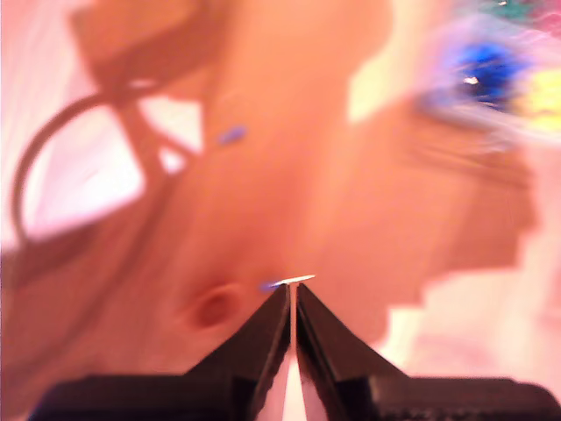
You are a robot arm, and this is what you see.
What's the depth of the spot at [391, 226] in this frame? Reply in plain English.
The spot at [391, 226] sits 148 mm from the camera.
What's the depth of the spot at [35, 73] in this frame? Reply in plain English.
The spot at [35, 73] sits 121 mm from the camera.
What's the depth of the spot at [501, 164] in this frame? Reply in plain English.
The spot at [501, 164] sits 150 mm from the camera.
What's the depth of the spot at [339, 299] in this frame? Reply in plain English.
The spot at [339, 299] sits 150 mm from the camera.
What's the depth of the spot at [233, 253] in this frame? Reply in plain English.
The spot at [233, 253] sits 141 mm from the camera.
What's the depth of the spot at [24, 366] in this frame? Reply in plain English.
The spot at [24, 366] sits 137 mm from the camera.
